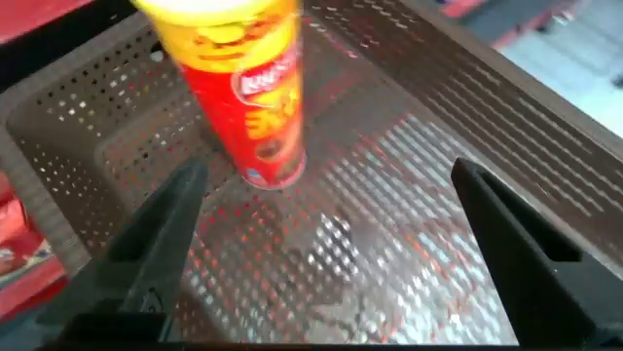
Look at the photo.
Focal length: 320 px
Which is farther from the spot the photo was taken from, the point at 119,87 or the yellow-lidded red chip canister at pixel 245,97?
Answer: point at 119,87
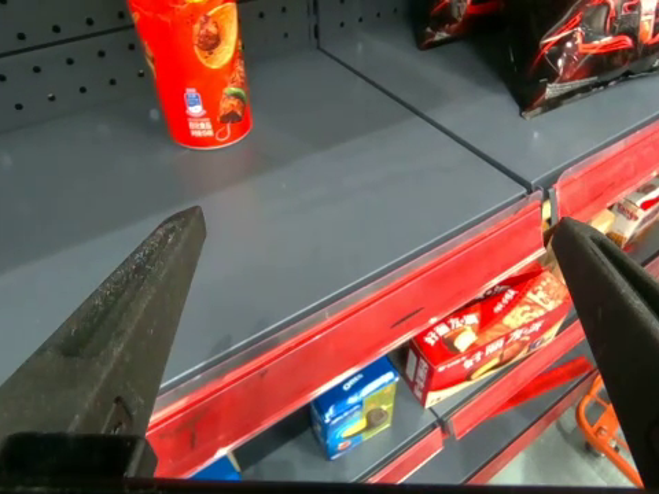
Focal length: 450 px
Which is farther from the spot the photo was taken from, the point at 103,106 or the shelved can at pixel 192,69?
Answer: point at 103,106
